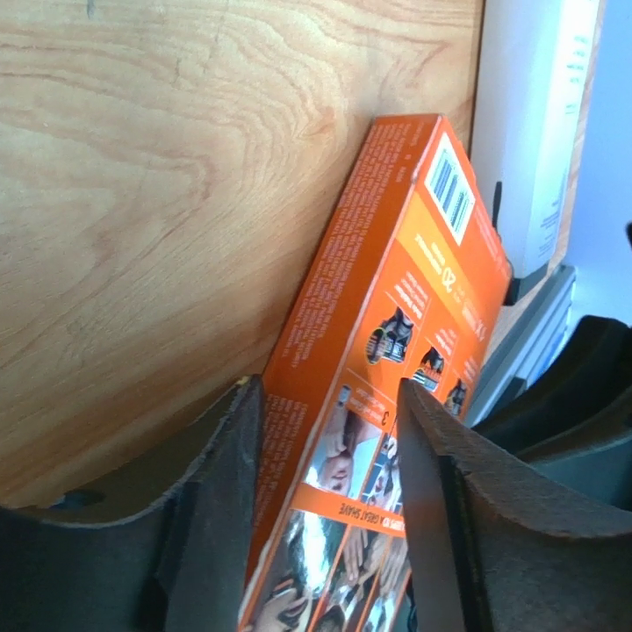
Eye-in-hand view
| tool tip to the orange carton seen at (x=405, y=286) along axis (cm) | 3.2 |
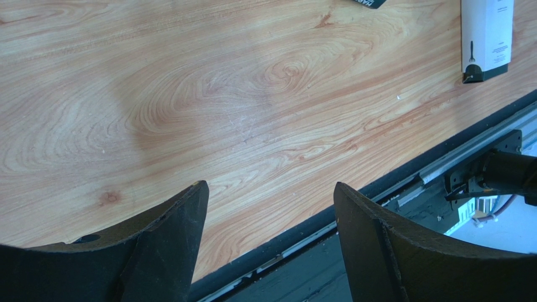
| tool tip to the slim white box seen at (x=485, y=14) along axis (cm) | 27.4 |
